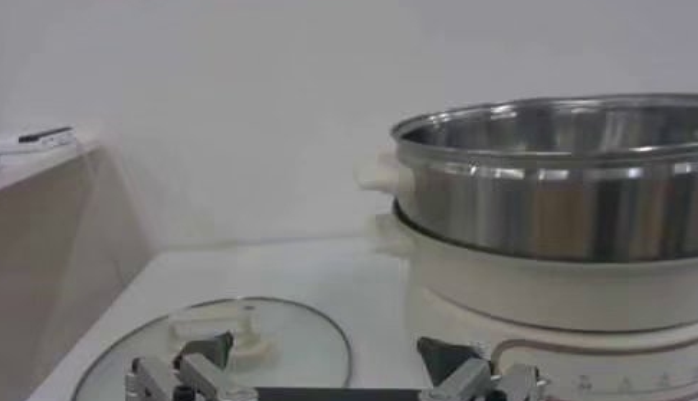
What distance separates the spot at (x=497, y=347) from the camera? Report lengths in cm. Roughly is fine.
38 centimeters
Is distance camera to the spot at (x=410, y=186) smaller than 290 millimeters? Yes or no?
no
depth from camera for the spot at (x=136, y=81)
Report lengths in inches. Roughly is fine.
29 inches
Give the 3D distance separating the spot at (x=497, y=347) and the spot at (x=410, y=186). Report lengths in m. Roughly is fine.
0.15 meters
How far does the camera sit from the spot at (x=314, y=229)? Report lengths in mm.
797 millimeters
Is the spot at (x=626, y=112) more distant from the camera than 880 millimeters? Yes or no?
no
